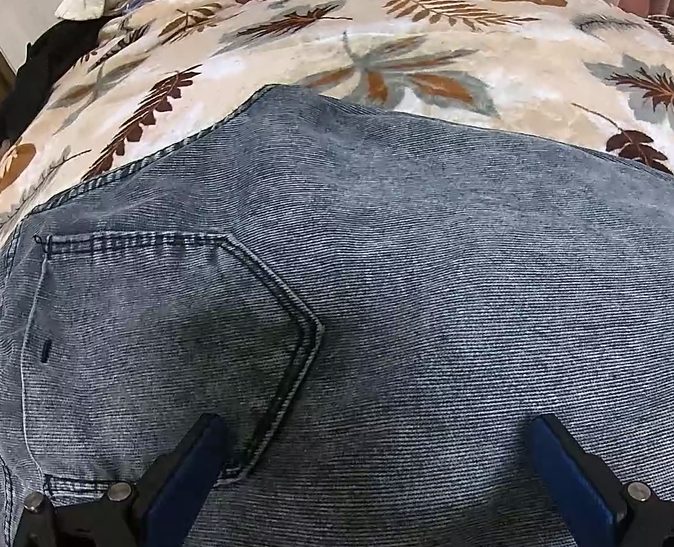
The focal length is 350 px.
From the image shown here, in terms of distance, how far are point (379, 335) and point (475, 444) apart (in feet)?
0.156

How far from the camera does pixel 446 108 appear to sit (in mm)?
194

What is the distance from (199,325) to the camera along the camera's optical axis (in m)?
0.120

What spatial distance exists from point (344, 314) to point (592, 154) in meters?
0.154

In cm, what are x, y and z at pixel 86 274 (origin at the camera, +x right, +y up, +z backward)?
(-11.1, 0.3, -12.7)

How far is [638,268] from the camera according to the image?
0.108 m

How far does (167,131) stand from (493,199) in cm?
23.8

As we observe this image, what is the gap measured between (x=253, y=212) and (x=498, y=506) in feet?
0.467

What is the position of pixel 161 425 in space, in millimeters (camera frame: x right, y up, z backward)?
(-63, -50, -103)

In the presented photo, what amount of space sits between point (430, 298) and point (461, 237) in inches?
1.13

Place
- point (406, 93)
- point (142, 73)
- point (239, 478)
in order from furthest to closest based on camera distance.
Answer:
point (142, 73)
point (406, 93)
point (239, 478)

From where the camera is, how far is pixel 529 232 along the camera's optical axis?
0.410ft

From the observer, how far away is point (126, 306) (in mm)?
122

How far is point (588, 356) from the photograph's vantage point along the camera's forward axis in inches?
3.87

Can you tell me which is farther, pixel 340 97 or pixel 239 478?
pixel 340 97

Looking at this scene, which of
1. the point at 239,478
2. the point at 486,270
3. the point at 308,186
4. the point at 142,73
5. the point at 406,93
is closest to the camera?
the point at 239,478

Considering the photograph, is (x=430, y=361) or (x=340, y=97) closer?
(x=430, y=361)

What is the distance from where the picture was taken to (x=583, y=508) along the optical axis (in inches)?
2.08

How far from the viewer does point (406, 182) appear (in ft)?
0.481

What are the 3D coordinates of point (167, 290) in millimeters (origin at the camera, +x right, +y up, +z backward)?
(-67, -5, -127)

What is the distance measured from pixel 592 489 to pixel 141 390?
0.140 meters

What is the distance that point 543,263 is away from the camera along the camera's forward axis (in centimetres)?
11.7

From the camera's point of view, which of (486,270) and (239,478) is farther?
(486,270)
